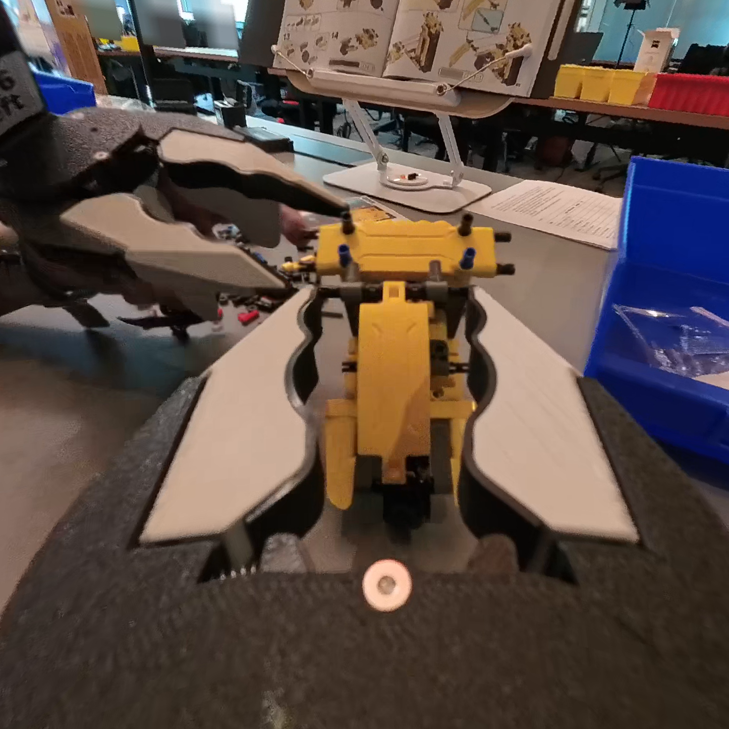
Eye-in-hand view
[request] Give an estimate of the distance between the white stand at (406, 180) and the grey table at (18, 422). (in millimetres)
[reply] Roughly 510 mm in a straight line.
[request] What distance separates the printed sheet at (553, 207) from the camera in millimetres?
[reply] About 533 mm.
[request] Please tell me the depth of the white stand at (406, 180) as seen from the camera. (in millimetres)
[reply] It's 570 mm away.
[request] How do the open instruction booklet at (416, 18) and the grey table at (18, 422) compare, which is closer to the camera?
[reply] Should be the grey table.
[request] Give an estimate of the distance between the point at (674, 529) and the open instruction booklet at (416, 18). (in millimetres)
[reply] Estimated: 523 mm.
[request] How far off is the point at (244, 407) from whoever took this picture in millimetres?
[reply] 88 mm from the camera.
